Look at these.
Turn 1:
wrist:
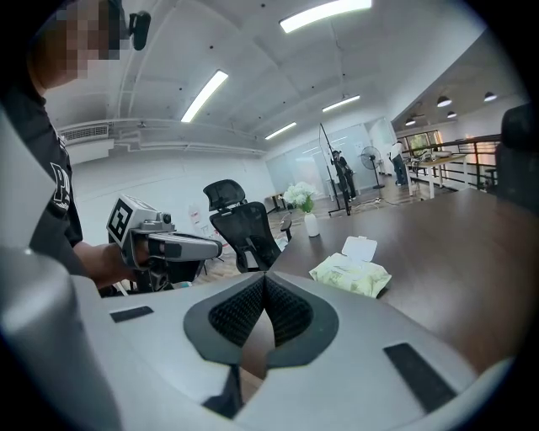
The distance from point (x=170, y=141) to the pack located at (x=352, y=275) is 3.92 m.
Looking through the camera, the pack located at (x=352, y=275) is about 0.24 m away.
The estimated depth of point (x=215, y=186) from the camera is 0.82 m.
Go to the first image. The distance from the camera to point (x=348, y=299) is 0.05 m.
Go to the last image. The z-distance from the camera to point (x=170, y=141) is 2.47 m.
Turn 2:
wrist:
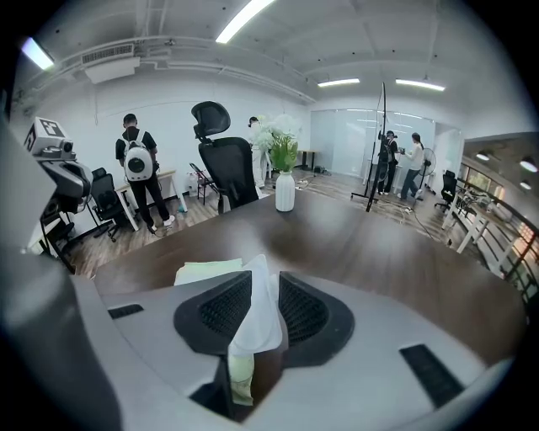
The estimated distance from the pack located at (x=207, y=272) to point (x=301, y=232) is 0.24 m.
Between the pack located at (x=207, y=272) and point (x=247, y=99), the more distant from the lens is point (x=247, y=99).
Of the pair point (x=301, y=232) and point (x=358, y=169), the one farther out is point (x=358, y=169).
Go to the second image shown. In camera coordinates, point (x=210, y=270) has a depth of 0.17 m.
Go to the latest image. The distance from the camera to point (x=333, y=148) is 4.14 m.
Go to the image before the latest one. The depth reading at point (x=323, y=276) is 0.29 m.
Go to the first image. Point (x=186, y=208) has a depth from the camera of 2.82 m.
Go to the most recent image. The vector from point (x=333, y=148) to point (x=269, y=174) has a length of 2.72 m.
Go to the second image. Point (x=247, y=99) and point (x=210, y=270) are 4.13 m apart.
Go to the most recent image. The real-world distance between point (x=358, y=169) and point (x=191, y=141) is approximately 5.12 m.
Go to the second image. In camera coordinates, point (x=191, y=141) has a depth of 2.40 m.
